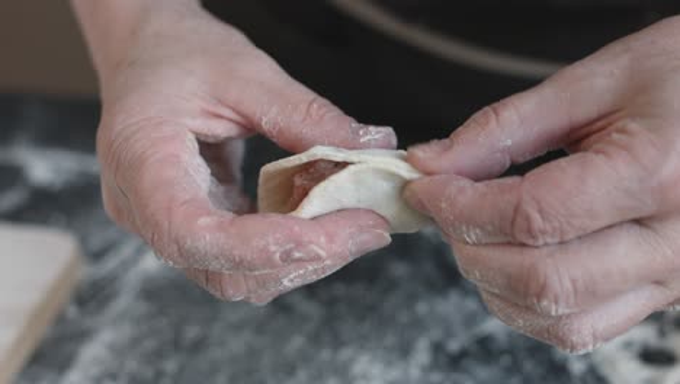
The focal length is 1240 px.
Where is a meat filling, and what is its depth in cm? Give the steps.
Location: (311, 179)
Edge pixels: (288, 201), (336, 162)
Size in pixels = √((336 − 288)² + (201 − 162)²) = 62 px
Physical size ≈ 2.2 cm
Depth = focal length × physical size ÷ size in pixels = 1240 × 2.2 ÷ 62 = 44.0 cm
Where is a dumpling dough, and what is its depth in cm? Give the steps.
Location: (345, 185)
Edge pixels: (260, 181), (420, 176)
Size in pixels = √((420 − 260)² + (181 − 176)²) = 160 px
Physical size ≈ 5.5 cm
Depth = focal length × physical size ÷ size in pixels = 1240 × 5.5 ÷ 160 = 42.6 cm
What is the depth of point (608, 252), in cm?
38.9
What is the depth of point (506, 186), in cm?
38.8
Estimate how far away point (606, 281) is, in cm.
39.1
